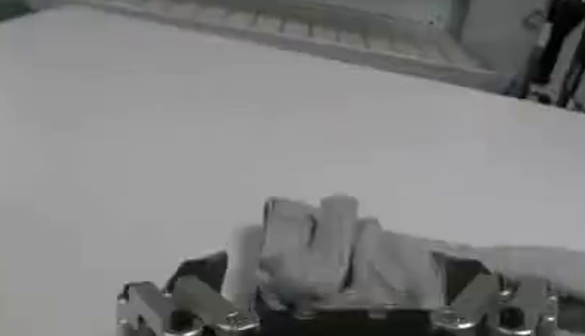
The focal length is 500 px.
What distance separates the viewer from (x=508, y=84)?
0.899 meters

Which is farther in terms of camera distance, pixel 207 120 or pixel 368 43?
pixel 368 43

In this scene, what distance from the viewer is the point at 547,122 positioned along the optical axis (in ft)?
1.840

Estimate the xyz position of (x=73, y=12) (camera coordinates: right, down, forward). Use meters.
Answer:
(-0.269, -0.191, 0.608)

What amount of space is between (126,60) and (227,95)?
0.381 feet

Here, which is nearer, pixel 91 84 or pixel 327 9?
pixel 91 84

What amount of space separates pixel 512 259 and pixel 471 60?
86.0cm

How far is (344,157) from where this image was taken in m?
0.392

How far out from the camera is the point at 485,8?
105.5 cm

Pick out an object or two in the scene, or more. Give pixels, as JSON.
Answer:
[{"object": "shirt", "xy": [322, 248]}]

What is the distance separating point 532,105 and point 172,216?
0.495 metres

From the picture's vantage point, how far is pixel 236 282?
0.244 meters

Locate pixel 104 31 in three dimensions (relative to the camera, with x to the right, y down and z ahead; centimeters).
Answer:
(-21.4, -15.6, 56.4)

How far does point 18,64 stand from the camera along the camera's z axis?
0.434 m

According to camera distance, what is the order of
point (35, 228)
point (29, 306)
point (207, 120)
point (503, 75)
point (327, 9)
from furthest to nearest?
point (327, 9)
point (503, 75)
point (207, 120)
point (35, 228)
point (29, 306)

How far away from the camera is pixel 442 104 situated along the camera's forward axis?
55.0 cm

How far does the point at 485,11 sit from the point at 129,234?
100.5cm

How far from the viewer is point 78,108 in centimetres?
37.9
